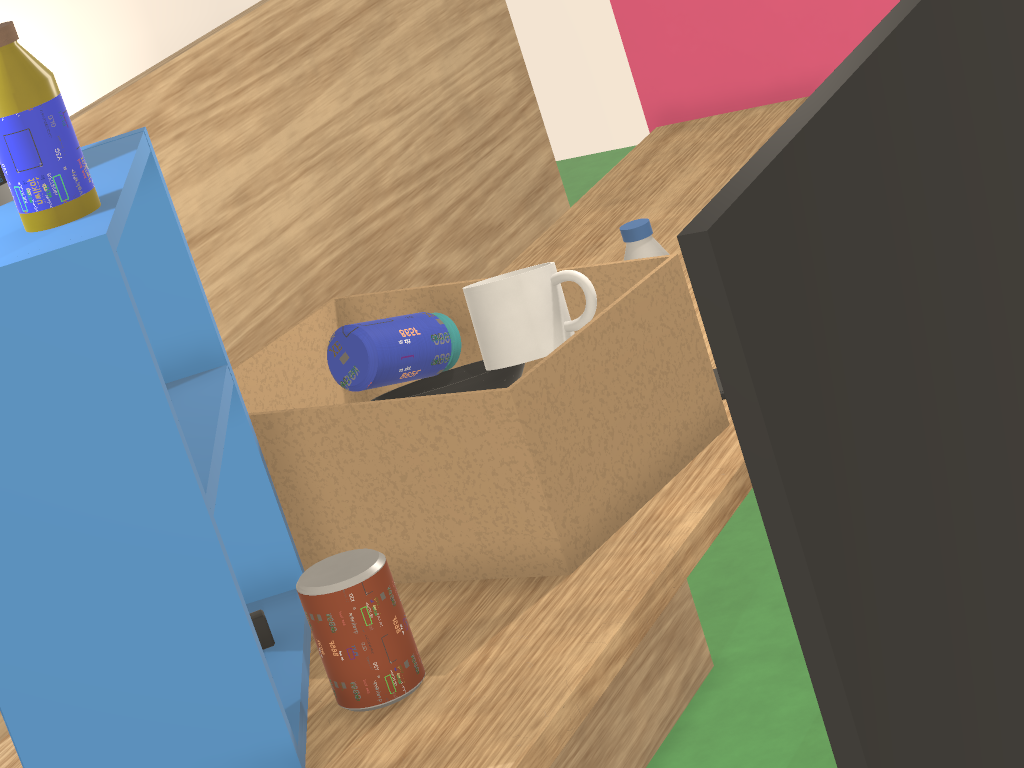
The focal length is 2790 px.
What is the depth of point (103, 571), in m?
2.051
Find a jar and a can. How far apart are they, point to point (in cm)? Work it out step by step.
Jar: at (393, 350), depth ≈ 255.6 cm
Can: at (361, 630), depth ≈ 216.4 cm
Offset in the image plane ≈ 22.2 cm
Depth offset = 255.6 - 216.4 = 39.2 cm
Straight-line distance = sqrt(offset in the image plane^2 + depth offset^2) = sqrt(22.2^2 + 39.2^2) = 45.0 cm
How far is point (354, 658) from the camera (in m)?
2.171
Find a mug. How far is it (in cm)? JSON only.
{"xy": [525, 313], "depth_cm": 247.4}
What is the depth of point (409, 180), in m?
3.497
